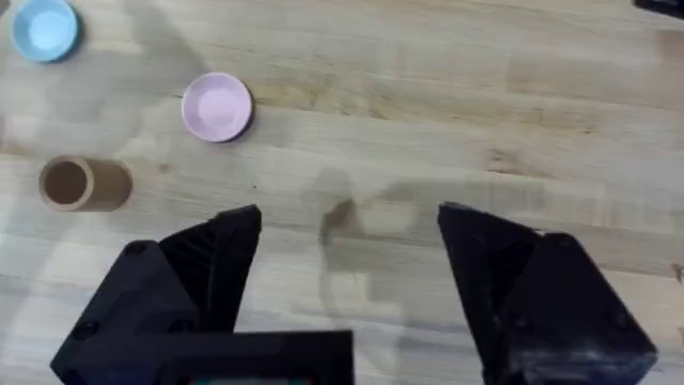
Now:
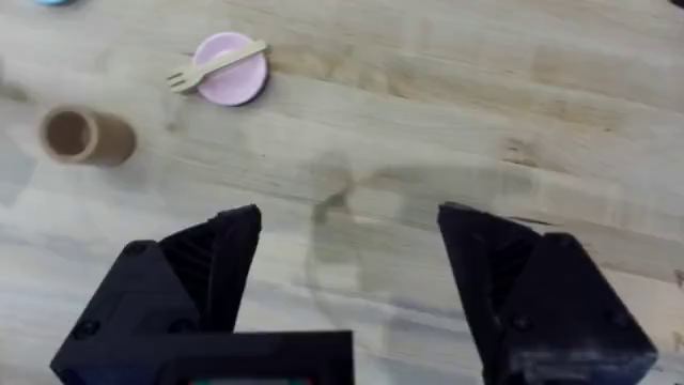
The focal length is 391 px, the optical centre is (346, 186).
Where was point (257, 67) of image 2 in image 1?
[242, 103]
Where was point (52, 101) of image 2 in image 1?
[50, 153]
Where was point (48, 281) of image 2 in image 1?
[53, 329]
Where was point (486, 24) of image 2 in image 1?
[458, 42]
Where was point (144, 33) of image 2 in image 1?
[134, 81]
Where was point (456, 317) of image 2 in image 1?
[458, 330]
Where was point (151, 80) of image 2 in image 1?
[142, 125]
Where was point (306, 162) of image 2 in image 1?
[296, 189]
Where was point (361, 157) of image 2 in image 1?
[350, 180]
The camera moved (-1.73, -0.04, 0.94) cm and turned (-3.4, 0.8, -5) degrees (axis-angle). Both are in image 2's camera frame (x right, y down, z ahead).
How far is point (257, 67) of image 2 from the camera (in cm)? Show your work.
Match in image 1: (242, 103)
Lens distortion: small
Without the rotation = (242, 103) rotated by (3.4, -0.8, 5) degrees = (243, 69)
Disparity in x = 243 - 257 = -14 px
Pixels from centre = 243 - 346 = -103 px
Depth = (focal length × move right - pixels from centre × move ahead) / disparity = (391 × (-1.73) - (-103) × 0.94) / (-14) = (-676.43 - (-96.82)) / (-14) = -579.61 / (-14) = 41.4 cm
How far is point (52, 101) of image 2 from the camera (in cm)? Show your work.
Match in image 1: (50, 153)
Lens distortion: small
Without the rotation = (50, 153) rotated by (3.4, -0.8, 5) degrees = (44, 103)
Disparity in x = 44 - 52 = -8 px, too small to triangulate
Depth by eye ≈ 43.5 cm
